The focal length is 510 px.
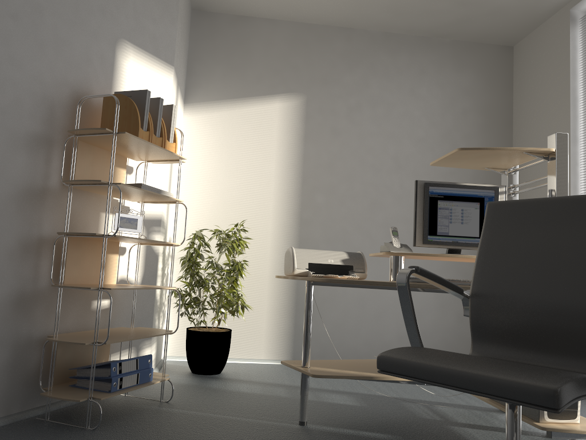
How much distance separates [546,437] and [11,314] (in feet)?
8.72

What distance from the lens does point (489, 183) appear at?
4.62 m

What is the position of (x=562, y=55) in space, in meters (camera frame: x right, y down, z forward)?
(2.15, -1.31, 4.05)

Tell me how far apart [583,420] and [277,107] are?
3.20m

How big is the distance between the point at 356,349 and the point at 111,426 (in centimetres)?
242

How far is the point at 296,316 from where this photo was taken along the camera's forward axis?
429 cm

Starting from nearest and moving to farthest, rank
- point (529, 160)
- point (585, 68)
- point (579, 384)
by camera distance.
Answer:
point (579, 384) < point (529, 160) < point (585, 68)

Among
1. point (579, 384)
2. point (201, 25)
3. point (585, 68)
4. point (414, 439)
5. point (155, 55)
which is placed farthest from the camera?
point (201, 25)

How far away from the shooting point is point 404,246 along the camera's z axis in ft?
9.31

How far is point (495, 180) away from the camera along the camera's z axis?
4.64 m

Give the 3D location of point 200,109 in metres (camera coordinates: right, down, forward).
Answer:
(-0.79, -0.95, 4.36)

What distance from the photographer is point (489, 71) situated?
15.5ft

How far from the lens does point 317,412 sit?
2.77 meters

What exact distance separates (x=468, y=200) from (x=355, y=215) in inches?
64.8

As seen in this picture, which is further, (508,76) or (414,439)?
(508,76)

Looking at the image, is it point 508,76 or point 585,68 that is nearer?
point 585,68

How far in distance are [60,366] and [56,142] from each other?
3.70 feet

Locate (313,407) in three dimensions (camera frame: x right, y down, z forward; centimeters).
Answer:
(11, 106, 287)

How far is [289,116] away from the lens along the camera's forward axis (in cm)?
445

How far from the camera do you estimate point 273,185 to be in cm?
437

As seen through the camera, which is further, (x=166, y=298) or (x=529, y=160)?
(x=166, y=298)

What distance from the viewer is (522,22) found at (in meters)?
4.34

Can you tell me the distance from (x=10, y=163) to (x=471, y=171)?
3.71m
